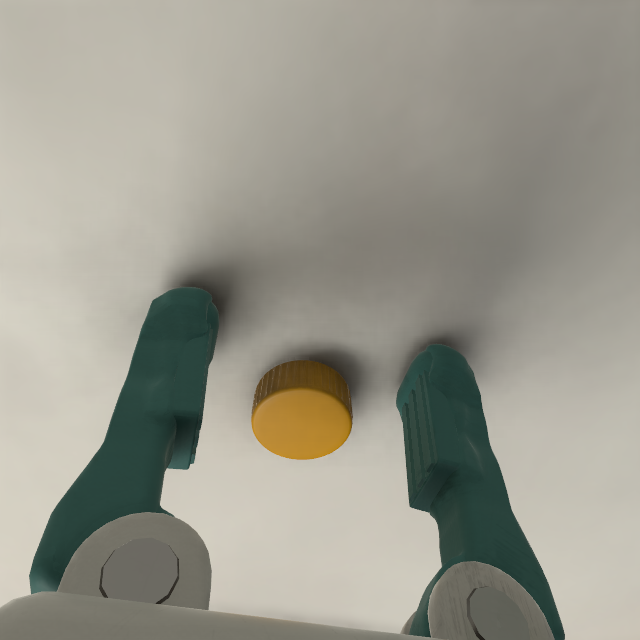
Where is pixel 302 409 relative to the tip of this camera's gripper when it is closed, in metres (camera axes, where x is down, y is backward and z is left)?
(0.015, 0.002, 0.003)

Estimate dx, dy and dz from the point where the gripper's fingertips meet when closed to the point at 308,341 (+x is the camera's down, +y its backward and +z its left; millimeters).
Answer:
(-3, -1, 1)

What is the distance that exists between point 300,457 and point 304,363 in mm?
28

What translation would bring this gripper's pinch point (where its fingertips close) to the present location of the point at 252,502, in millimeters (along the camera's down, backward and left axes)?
(55, -38, 22)

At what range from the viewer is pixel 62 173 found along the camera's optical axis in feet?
0.326

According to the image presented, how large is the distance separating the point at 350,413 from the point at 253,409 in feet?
0.086

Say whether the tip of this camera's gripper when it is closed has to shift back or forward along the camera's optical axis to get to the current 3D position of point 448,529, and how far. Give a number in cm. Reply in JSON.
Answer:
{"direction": "back", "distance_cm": 3.5}

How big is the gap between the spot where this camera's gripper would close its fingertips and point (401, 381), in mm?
28

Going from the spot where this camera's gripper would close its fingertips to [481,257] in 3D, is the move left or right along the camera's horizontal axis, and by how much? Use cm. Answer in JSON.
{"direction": "right", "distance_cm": 4.1}

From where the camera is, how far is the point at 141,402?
83 millimetres

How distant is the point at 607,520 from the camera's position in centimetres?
16.9

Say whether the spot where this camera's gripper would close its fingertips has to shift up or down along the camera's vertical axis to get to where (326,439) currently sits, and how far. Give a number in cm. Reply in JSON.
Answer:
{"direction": "down", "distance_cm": 2.4}

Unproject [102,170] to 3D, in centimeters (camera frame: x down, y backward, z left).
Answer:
(-3.2, -9.9, 4.7)

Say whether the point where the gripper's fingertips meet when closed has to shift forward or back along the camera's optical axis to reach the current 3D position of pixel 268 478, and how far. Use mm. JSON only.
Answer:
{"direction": "forward", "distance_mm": 31}

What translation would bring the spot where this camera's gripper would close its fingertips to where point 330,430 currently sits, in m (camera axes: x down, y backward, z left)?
(0.021, -0.002, -0.005)

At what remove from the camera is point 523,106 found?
3.67 inches

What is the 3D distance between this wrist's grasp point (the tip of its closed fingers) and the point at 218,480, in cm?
6.4

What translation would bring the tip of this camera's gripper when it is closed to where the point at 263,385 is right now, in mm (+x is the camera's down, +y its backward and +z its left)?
(9, -2, 14)

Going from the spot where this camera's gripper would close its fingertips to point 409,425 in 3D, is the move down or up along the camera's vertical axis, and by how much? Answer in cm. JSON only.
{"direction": "down", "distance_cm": 1.8}
